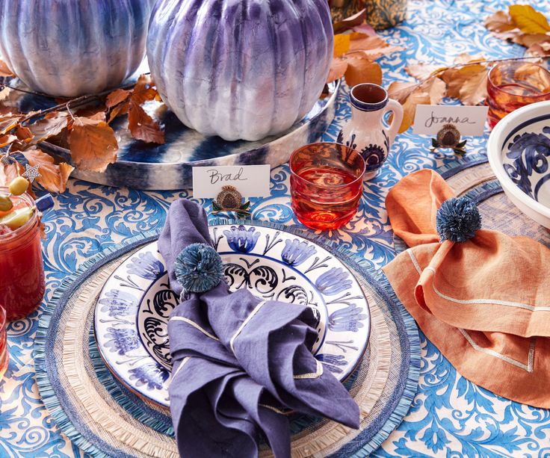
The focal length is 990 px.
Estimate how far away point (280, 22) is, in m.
1.114
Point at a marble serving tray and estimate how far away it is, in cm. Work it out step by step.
Position in the image: (197, 151)
Opposite edges: (72, 175), (327, 126)
Apparent span = sqrt((327 - 72)**2 + (175 - 126)**2) = 260 px
Actual span ~ 32.0 cm
Distance from the camera = focal length * actual span / apparent span = 990 * 32.0 / 260 = 121.8 cm
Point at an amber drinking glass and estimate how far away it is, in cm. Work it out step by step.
Position in the image: (326, 184)
Opposite edges: (321, 229), (329, 143)
Apparent span = sqrt((329 - 321)**2 + (229 - 143)**2) = 86 px
Actual span ~ 10.1 cm
Distance from the camera = focal length * actual span / apparent span = 990 * 10.1 / 86 = 116.3 cm
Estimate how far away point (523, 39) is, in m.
1.519
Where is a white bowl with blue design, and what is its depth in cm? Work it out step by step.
Position in the image: (244, 268)
Opposite edges: (94, 322), (359, 284)
Apparent span = sqrt((359 - 94)**2 + (322 - 284)**2) = 268 px
Actual span ~ 27.3 cm
Distance from the camera = focal length * actual span / apparent span = 990 * 27.3 / 268 = 100.8 cm
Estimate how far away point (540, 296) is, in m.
1.019
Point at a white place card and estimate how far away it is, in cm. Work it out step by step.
Position in the image: (231, 178)
Opposite edges: (193, 181), (269, 179)
Apparent span = sqrt((269 - 193)**2 + (181 - 179)**2) = 76 px
Actual span ~ 9.1 cm
Distance from the camera = focal length * actual span / apparent span = 990 * 9.1 / 76 = 118.5 cm
